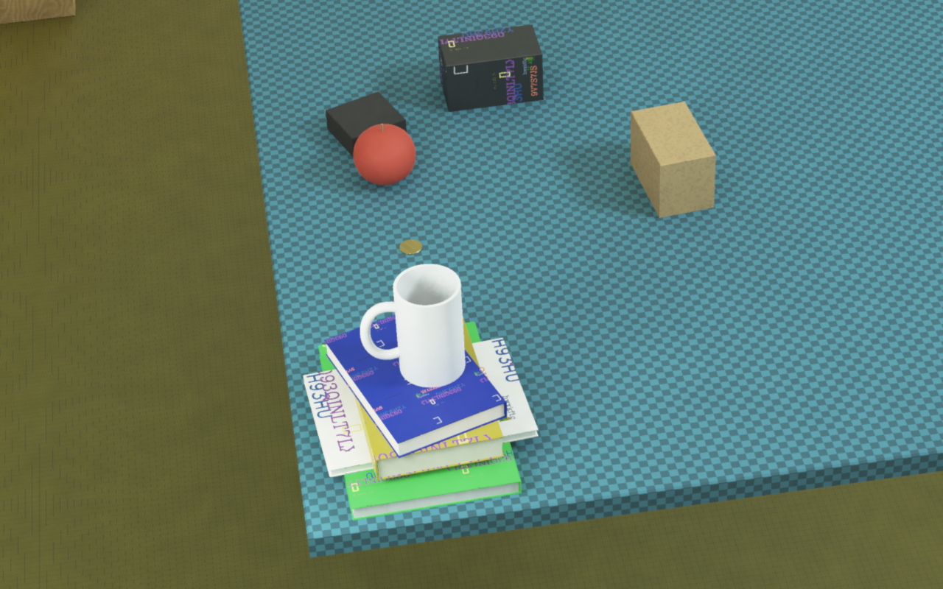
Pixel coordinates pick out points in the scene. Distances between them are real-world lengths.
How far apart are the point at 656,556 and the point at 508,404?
3.514ft

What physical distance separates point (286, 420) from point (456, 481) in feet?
4.464

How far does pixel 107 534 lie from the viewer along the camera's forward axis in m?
3.352

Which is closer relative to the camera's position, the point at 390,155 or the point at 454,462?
the point at 454,462

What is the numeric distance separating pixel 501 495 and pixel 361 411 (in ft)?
0.538

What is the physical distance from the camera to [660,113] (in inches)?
100.57

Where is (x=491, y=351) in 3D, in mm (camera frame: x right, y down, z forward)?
(20, 59, 2326)

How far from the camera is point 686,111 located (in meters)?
2.555

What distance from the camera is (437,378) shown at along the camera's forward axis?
2.209 metres

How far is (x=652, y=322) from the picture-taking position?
94.11 inches

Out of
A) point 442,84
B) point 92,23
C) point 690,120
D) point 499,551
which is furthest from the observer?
point 92,23

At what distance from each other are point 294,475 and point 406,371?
1.248 metres

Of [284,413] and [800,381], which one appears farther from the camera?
[284,413]

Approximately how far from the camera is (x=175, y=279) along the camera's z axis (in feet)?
12.494

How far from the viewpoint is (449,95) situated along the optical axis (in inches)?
105.73

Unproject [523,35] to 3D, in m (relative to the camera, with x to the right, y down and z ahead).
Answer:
(0.063, -0.313, 2.701)

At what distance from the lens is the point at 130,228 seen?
12.864 feet

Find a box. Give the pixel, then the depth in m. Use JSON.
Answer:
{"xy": [672, 159], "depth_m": 2.486}
